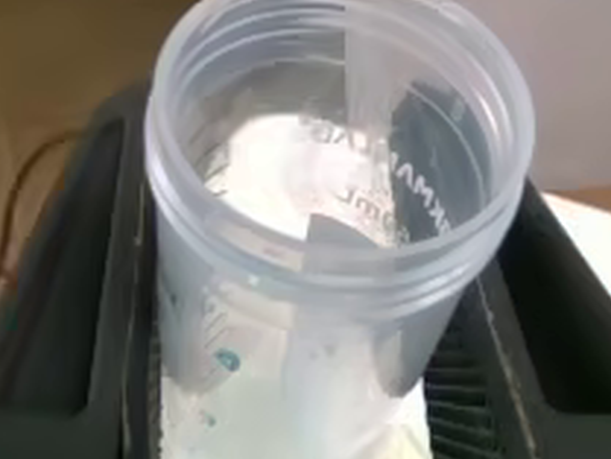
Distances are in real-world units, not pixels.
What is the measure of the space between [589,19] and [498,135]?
3.337ft

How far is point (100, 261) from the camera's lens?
0.093 m

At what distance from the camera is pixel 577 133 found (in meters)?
1.186

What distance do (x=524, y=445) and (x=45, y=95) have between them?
1.509 metres

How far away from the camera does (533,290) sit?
98 millimetres

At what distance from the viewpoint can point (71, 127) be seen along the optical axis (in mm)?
1456

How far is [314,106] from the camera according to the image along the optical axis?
0.357 feet

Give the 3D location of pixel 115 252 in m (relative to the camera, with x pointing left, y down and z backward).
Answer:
(0.019, 0.002, -0.093)

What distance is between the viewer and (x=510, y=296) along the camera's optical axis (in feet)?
0.312

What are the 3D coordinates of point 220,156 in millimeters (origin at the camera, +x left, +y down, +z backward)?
(10, -8, -106)

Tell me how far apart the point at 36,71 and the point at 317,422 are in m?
1.531

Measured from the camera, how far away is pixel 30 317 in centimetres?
8.6

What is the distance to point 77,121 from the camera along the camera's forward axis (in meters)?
1.461

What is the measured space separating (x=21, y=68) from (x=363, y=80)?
5.063 feet

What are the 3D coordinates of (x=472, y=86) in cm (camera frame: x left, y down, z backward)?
(-1.7, -1.5, -9.9)

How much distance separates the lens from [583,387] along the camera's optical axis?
0.293 ft

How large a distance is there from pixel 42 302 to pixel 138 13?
1.598 meters

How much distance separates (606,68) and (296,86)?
1058mm
